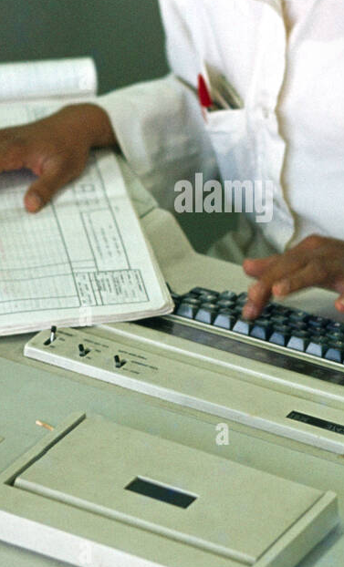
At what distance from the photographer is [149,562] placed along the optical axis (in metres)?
1.01

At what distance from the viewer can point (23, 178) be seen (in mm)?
1598

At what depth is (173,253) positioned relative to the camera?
1520 millimetres

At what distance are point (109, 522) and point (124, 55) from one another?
1757mm

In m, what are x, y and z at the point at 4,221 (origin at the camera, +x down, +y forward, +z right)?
(-0.06, 1.51, -0.17)

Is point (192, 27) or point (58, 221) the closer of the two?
point (58, 221)

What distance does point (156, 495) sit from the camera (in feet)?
3.56

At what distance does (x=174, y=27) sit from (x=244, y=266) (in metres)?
0.53

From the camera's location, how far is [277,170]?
5.56 ft

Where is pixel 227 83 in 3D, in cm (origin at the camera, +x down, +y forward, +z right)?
(-24, 178, 7)

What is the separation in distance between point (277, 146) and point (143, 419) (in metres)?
0.55

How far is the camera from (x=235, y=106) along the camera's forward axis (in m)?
1.77

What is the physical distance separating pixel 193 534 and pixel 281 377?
256 mm

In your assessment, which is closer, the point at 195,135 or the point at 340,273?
the point at 340,273

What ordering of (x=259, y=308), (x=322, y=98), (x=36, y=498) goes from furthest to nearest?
(x=322, y=98) → (x=259, y=308) → (x=36, y=498)

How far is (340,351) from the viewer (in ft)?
4.23

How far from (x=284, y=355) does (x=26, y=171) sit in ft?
1.45

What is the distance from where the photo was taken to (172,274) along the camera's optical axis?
58.3 inches

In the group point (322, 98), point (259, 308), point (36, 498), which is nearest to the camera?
point (36, 498)

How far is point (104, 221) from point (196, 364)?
272mm

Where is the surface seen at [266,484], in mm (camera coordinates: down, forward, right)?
(146, 1085, 69)

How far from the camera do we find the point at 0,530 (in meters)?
1.08

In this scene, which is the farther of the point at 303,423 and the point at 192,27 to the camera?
the point at 192,27
